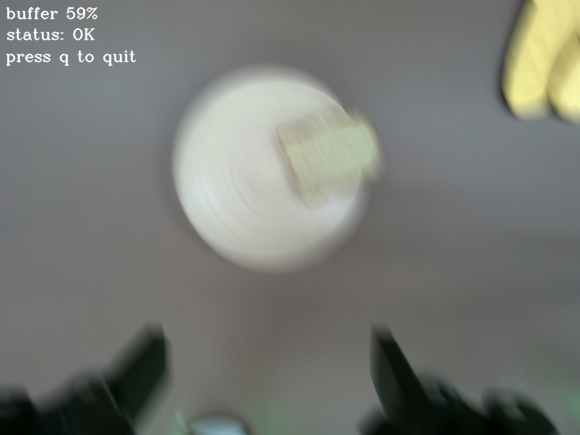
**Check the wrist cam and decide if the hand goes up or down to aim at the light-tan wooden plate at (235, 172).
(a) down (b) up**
(b)

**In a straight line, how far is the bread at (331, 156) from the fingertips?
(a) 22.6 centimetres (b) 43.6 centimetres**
(b)

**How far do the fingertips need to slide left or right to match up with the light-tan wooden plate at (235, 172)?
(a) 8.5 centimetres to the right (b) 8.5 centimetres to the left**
(b)

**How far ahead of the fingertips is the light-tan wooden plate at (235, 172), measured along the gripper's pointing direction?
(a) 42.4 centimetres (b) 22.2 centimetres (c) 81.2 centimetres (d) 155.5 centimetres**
(a)

